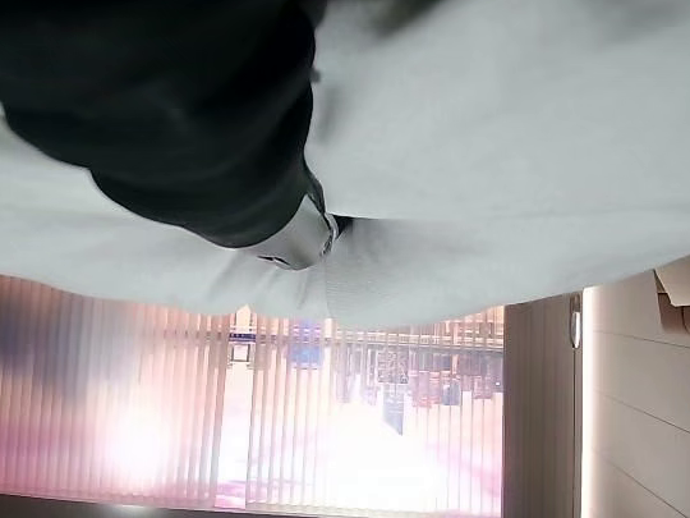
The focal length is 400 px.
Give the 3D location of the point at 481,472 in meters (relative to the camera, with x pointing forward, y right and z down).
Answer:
(1.611, 0.547, 0.859)

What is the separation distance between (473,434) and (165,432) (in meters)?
1.21

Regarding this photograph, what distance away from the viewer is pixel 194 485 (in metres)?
1.53

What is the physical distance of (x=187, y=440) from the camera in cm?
153.6

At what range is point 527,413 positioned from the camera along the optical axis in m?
1.71

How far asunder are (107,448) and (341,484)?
2.989 ft

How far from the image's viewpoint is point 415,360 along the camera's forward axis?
1.60m

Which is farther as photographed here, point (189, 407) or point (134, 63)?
point (189, 407)

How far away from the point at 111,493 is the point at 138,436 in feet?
0.79

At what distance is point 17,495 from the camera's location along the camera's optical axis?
1.49m

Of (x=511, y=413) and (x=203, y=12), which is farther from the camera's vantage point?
(x=511, y=413)

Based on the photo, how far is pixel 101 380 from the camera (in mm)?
1516

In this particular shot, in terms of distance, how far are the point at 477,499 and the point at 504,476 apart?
159mm

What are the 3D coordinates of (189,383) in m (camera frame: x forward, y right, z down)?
(1.539, -0.599, 0.479)

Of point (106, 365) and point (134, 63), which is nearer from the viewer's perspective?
point (134, 63)

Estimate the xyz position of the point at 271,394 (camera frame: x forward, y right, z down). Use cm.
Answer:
(155.6, -28.7, 53.0)

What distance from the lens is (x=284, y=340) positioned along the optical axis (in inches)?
61.50

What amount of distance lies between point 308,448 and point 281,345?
416mm

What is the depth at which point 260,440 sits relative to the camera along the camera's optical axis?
155.1 cm

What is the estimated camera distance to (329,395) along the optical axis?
5.149ft

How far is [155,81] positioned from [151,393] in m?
1.68
